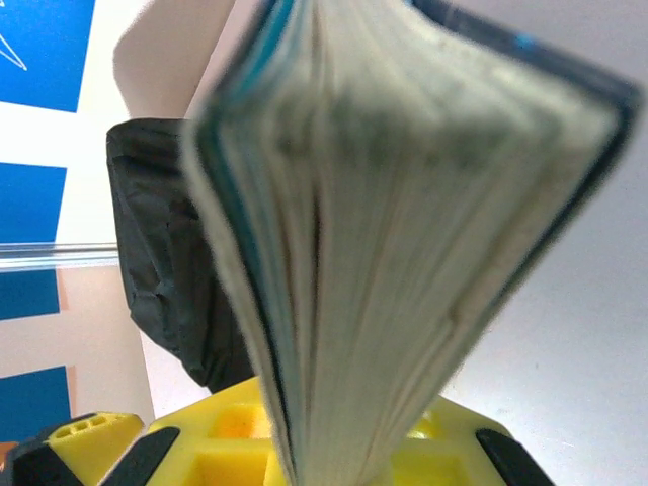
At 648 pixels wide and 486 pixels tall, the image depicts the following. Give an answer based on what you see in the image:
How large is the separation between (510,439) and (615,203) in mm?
167

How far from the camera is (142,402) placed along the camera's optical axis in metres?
0.783

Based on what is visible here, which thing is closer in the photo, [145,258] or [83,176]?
[145,258]

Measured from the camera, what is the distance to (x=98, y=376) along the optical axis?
0.768 metres

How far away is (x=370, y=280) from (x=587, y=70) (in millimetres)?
191

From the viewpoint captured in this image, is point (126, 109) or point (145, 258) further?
point (126, 109)

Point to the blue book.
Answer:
(405, 203)

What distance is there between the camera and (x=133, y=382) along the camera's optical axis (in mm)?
792

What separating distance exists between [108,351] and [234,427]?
0.856 metres

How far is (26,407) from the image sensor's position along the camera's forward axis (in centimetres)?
68.9

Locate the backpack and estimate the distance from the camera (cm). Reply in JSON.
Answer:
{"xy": [173, 285], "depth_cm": 42.1}

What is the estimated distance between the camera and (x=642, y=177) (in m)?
0.173

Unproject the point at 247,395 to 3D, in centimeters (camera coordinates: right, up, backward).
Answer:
(-1.4, -2.9, -7.4)

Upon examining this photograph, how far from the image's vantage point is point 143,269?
0.451 meters

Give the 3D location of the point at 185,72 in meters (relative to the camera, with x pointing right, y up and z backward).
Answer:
(-0.193, 0.242, -0.565)

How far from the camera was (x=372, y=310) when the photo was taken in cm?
6.4

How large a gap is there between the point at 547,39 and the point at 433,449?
21.9cm

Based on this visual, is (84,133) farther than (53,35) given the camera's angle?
Yes

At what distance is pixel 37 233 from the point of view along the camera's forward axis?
0.771 metres
